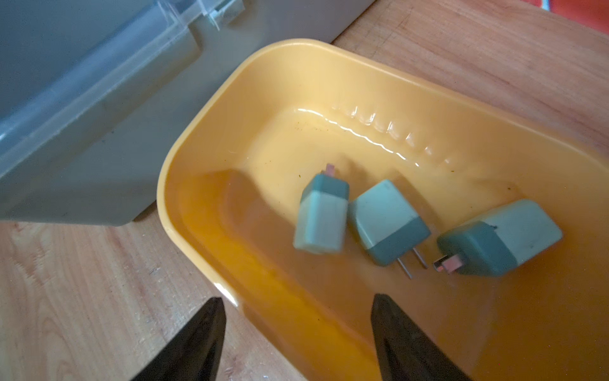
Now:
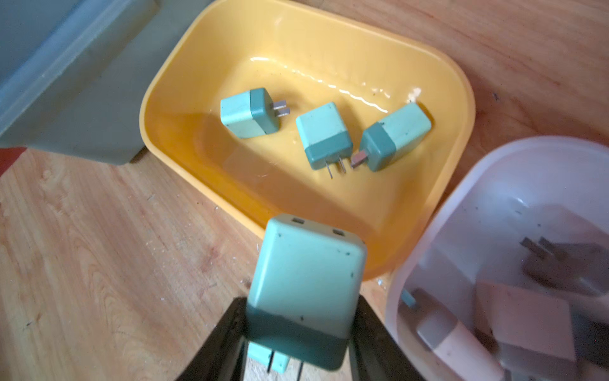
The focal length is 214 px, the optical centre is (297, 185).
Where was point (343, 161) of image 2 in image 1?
[414, 252]
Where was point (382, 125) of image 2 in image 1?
[494, 229]
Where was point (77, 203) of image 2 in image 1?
[56, 268]
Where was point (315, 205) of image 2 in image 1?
hidden
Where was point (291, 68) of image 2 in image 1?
[341, 125]
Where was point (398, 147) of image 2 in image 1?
[519, 262]
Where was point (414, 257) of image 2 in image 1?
out of view
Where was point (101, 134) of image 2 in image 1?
[101, 197]
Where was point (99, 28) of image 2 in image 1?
[120, 76]
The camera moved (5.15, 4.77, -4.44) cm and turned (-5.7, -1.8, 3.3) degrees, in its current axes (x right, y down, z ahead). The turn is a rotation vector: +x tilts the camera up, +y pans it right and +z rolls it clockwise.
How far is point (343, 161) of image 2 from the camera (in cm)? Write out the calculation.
Match in image 1: (414, 252)
Lens distortion: small
Without the rotation = (414, 252) rotated by (5.7, 1.8, -3.3) degrees = (423, 223)
Parallax in x = 423 - 343 = 80 px
Pixels from centre = 423 - 297 = 126 px
Depth = (focal length · move right - pixels from centre · move ahead) / parallax = (214 · 5.15 - 126 · (-4.44)) / 80 = (1102.1 - (-559.44)) / 80 = 1661.54 / 80 = 20.8 cm
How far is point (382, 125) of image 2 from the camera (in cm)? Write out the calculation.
Match in image 1: (494, 229)
Lens distortion: small
Without the rotation = (494, 229) rotated by (5.7, 1.8, -3.3) degrees = (506, 196)
Parallax in x = 506 - 382 = 124 px
Pixels from centre = 506 - 297 = 209 px
Depth = (focal length · move right - pixels from centre · move ahead) / parallax = (214 · 5.15 - 209 · (-4.44)) / 124 = (1102.1 - (-927.96)) / 124 = 2030.06 / 124 = 16.4 cm
